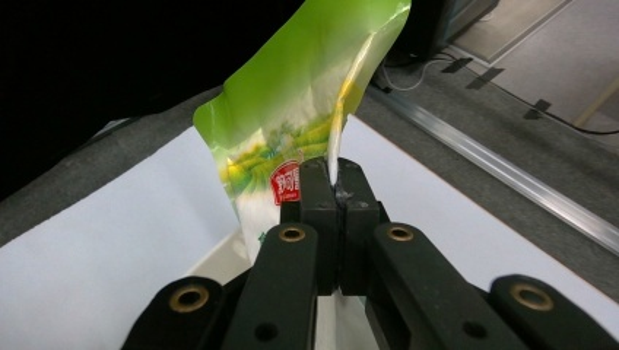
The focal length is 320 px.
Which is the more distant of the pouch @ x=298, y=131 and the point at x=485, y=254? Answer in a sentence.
Between the pouch @ x=298, y=131 and the point at x=485, y=254, the greater distance from the camera belongs to the point at x=485, y=254.
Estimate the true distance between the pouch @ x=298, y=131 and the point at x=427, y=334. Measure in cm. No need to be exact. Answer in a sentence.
The segment joining the pouch @ x=298, y=131 and the point at x=427, y=334 has a length of 10 centimetres.
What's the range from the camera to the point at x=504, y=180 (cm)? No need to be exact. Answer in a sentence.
The camera sees the point at x=504, y=180 at a depth of 112 centimetres.
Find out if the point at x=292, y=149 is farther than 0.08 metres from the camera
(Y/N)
Y
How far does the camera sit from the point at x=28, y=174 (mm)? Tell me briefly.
The point at x=28, y=174 sits 1100 millimetres from the camera.
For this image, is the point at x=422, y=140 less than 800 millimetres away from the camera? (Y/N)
N
